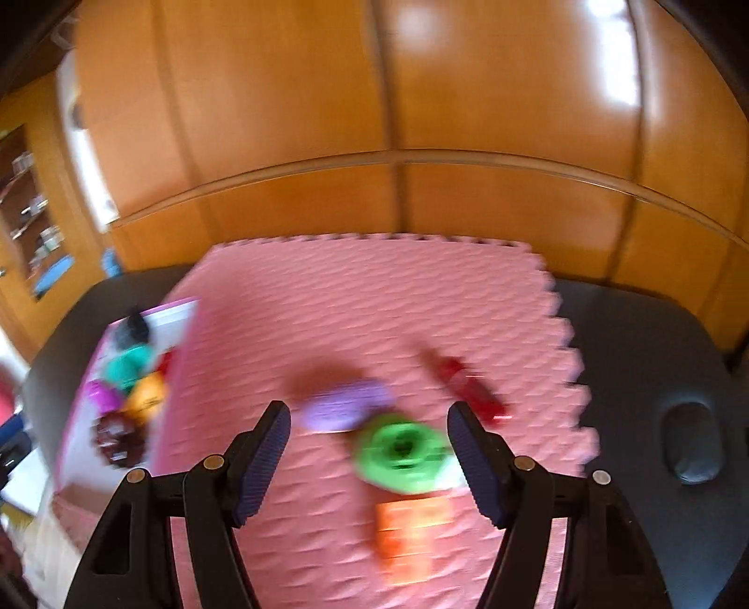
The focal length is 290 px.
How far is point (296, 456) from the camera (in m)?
0.210
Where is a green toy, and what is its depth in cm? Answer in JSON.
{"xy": [401, 455], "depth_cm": 16.7}
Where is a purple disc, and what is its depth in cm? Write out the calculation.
Pixel: (341, 409)
Edge pixels: (304, 425), (387, 389)
Span in pixels = sqrt((387 - 304)^2 + (425 - 389)^2) = 90 px
True span ≈ 7.0 cm
Depth = focal length * true span / span in pixels = 290 * 7.0 / 90 = 22.6 cm
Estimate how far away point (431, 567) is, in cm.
13.8
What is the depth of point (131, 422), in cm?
21.3
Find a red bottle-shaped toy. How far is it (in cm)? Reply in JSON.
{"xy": [451, 371], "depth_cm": 22.8}
